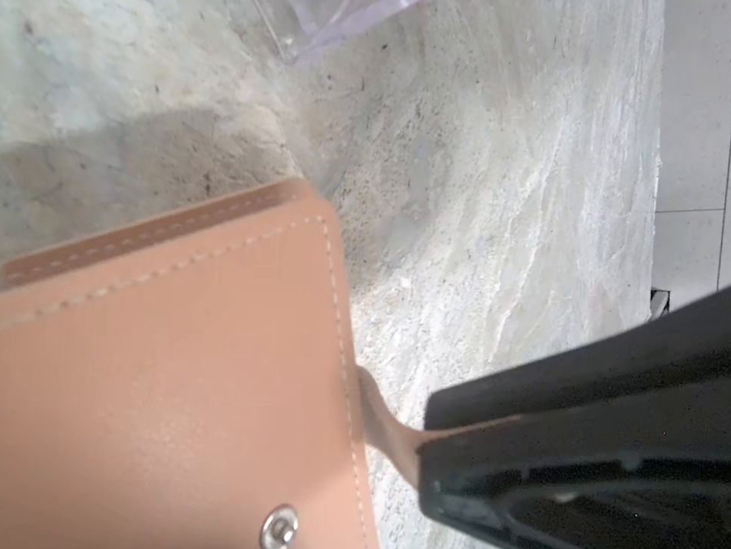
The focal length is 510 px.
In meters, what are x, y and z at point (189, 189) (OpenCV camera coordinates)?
(-0.037, -0.016, 0.103)

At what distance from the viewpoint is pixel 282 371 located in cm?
9.3

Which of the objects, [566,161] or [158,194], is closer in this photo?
[158,194]

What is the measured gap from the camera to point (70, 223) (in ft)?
0.274

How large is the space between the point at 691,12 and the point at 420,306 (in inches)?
20.28

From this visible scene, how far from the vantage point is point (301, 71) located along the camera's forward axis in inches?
5.11

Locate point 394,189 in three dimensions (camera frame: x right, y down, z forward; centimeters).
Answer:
(0.7, -2.4, 16.6)

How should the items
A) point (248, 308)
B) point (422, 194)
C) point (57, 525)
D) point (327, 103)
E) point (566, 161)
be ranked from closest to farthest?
point (57, 525) < point (248, 308) < point (327, 103) < point (422, 194) < point (566, 161)

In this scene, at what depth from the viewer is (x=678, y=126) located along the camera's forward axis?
1.875ft

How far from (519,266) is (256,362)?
193 mm

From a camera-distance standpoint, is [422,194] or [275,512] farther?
[422,194]

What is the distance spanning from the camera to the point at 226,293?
0.083 m

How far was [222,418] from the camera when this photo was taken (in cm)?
8.3

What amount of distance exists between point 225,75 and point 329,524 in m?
0.092

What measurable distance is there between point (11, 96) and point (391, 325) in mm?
119

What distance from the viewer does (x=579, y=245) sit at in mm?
337

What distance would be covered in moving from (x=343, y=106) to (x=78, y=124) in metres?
0.075

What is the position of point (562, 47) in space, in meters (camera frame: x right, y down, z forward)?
(0.097, -0.105, 0.287)

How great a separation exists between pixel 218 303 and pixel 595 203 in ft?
1.069

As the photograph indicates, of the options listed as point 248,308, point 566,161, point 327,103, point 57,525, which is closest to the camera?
point 57,525

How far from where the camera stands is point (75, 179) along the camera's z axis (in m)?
0.084

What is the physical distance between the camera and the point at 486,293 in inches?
8.99

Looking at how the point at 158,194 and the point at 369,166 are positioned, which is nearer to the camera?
the point at 158,194
